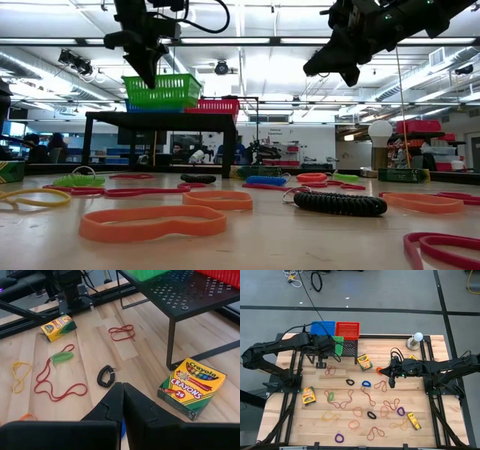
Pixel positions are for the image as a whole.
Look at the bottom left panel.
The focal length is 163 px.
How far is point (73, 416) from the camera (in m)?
0.313
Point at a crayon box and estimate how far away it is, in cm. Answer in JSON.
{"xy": [192, 387], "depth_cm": 27.3}
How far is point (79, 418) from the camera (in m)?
0.308
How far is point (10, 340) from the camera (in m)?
0.566
